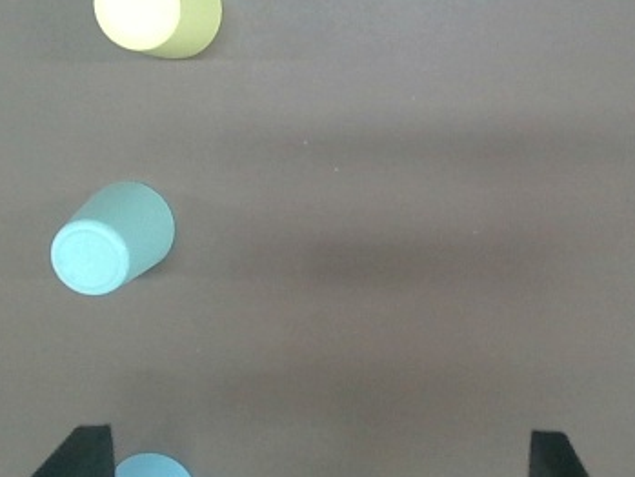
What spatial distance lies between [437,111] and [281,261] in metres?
0.18

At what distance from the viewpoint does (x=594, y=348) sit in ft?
1.93

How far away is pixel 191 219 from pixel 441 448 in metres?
0.29

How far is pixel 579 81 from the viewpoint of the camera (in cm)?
52.3

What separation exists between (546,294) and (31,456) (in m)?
0.48

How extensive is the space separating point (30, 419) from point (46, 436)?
2.1cm

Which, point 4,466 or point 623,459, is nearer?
point 623,459

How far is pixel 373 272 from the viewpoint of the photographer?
23.03 inches

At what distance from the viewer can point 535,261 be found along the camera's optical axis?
0.57 meters

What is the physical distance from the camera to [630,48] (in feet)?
1.68

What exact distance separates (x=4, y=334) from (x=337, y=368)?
0.944ft

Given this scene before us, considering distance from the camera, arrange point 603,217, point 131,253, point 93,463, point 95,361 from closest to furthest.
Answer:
1. point 93,463
2. point 131,253
3. point 603,217
4. point 95,361

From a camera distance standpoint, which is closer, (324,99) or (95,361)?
(324,99)

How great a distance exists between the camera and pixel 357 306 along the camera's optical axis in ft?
1.95

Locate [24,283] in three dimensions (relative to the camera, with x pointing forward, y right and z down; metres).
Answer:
(0.617, -0.245, 0.037)

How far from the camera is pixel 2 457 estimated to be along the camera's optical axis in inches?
26.36

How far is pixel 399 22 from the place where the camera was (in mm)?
523

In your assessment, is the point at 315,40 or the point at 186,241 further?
the point at 186,241

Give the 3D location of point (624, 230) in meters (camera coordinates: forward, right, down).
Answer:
(0.554, 0.250, -0.006)

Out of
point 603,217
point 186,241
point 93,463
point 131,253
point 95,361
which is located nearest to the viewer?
point 93,463

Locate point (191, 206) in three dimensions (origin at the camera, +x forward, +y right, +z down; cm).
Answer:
(58.3, -10.1, -2.7)

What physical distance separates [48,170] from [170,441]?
25.9 centimetres

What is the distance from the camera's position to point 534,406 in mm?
608
